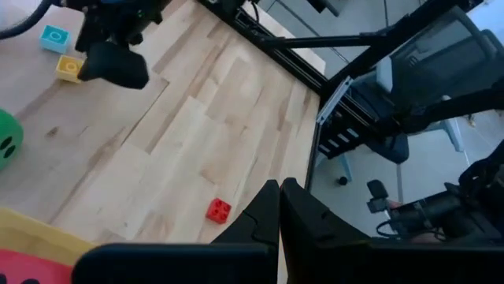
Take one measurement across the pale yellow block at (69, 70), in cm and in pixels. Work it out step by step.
Real size ≈ 3.7 cm
Endpoints: (67, 79), (73, 57)
Size in pixels = sqrt((73 - 67)^2 + (79 - 57)^2) = 23 px
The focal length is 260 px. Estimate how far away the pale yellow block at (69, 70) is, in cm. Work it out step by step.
Distance = focal length * real size / size in pixels = 260 * 3.7 / 23 = 41.8 cm
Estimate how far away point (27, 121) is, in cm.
34.9
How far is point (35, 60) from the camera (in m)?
0.387
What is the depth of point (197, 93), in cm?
52.7
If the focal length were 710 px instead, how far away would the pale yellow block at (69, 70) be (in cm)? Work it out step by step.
Distance = focal length * real size / size in pixels = 710 * 3.7 / 23 = 114.2 cm
